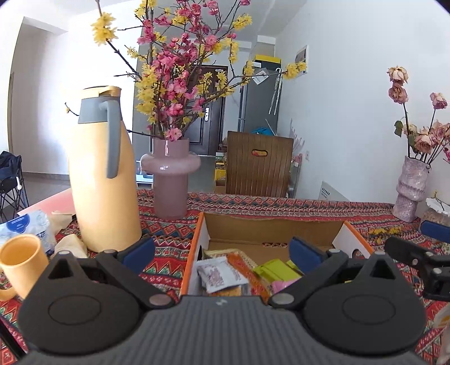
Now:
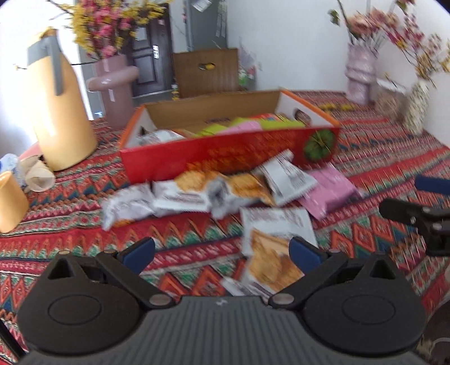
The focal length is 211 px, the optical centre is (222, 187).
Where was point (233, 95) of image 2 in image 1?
[297, 222]
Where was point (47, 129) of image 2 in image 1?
[89, 208]
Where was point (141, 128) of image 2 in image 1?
[199, 248]
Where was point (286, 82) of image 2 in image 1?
[331, 179]
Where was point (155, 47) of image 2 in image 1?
[207, 109]
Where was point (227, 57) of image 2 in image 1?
[281, 147]
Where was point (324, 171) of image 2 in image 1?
hidden
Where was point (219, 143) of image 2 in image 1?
hidden
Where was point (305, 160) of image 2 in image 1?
hidden
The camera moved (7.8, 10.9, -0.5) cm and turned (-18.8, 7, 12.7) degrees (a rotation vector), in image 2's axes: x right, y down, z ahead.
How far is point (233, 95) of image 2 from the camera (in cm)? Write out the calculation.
Same point in image 1: (297, 222)
Lens distortion: too large to triangulate
Depth by eye ≈ 44.1 cm
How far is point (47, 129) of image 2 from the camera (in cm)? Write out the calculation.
Same point in image 1: (89, 208)
Lens distortion: too large to triangulate
Depth by eye ≈ 30.1 cm
